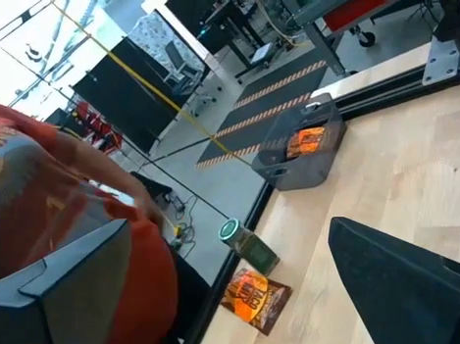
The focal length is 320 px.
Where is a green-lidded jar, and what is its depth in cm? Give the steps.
Pixel: (243, 241)
Opposite edges: (223, 224), (273, 267)
Size in the image = √((273 - 223)² + (267 - 224)²) = 66 px
Real size ≈ 11.3 cm
Depth = focal length × real size / size in the image = 320 × 11.3 / 66 = 54.8 cm
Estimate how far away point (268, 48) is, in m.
4.488
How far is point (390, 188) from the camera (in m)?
0.479
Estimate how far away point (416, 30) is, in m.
2.325
